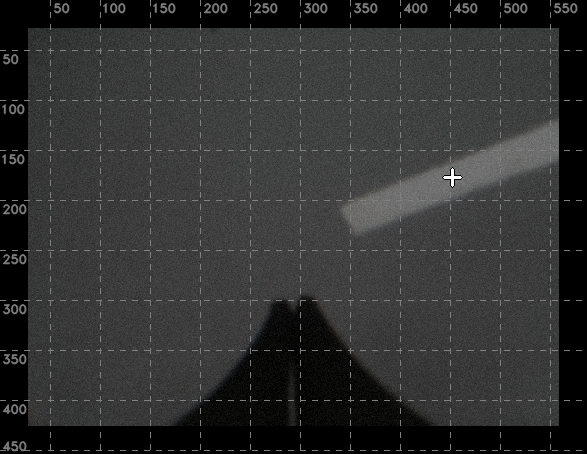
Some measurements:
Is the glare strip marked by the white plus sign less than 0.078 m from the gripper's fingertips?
no

